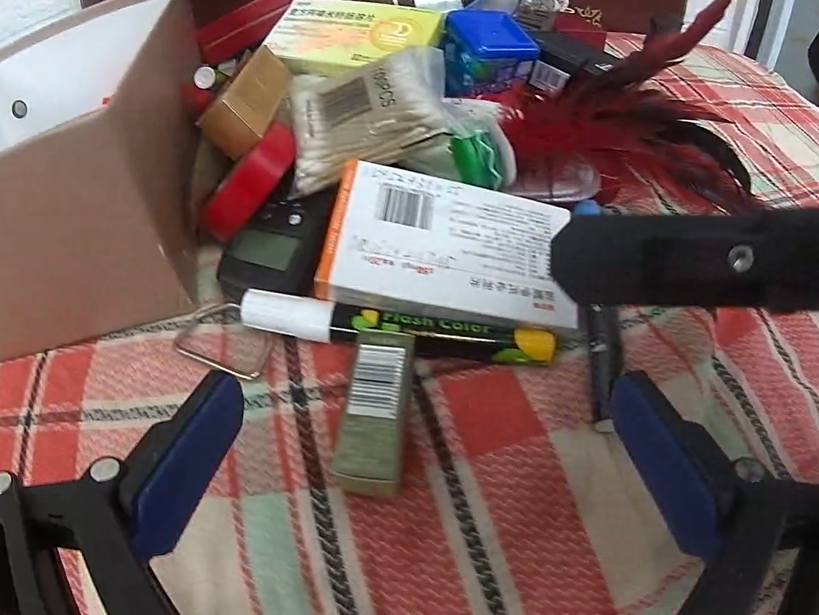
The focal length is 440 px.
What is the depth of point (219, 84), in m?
0.24
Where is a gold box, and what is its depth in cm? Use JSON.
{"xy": [246, 102], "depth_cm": 20.7}
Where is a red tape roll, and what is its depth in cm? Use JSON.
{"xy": [253, 180], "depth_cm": 20.3}
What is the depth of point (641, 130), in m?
0.21
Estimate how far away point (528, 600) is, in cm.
11.4
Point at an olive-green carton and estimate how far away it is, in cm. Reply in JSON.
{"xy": [372, 411], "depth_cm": 14.7}
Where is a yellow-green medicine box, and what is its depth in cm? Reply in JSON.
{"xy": [357, 34], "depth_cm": 27.0}
